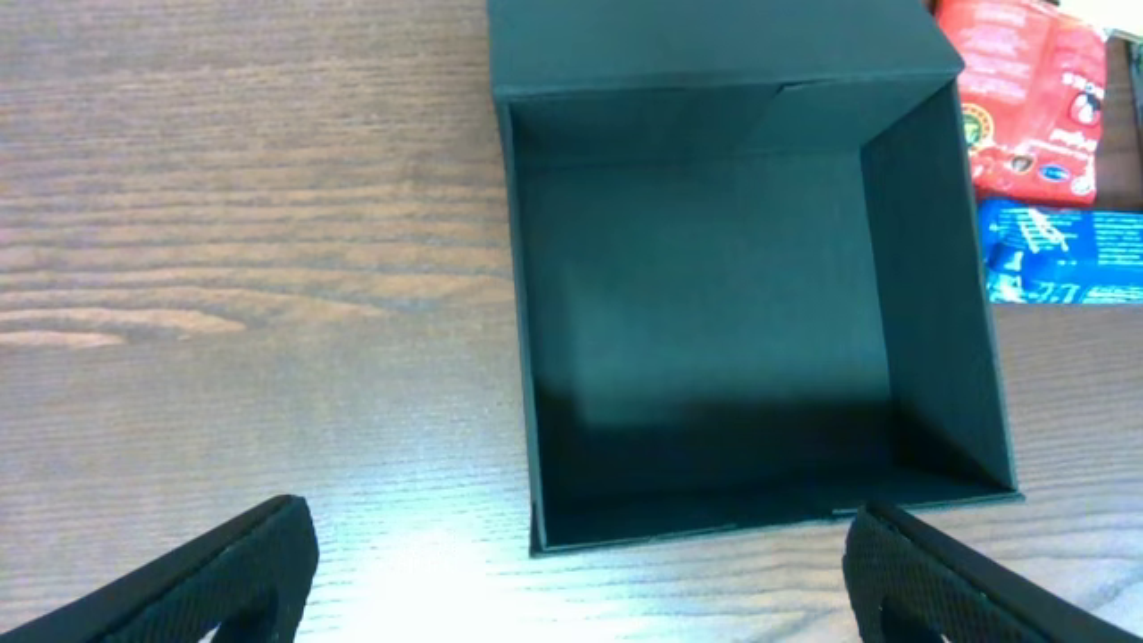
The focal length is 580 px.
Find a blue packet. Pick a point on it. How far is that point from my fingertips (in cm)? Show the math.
Where the fingertips would meet: at (569, 527), depth ≈ 9.5 cm
Blue packet: at (1061, 252), depth ≈ 28.5 cm
Ahead = object depth - fingertip depth = 28.5 - 9.5 = 19.0 cm
Right of the fingertips ≈ 24.3 cm
Down from the fingertips ≈ -6.8 cm
Total distance = sqrt(ahead^2 + right^2 + down^2) = sqrt(19.0^2 + 24.3^2 + (-6.8)^2) = 31.6 cm
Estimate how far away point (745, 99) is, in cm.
24.9
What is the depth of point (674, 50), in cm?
23.9
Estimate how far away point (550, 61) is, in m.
0.234
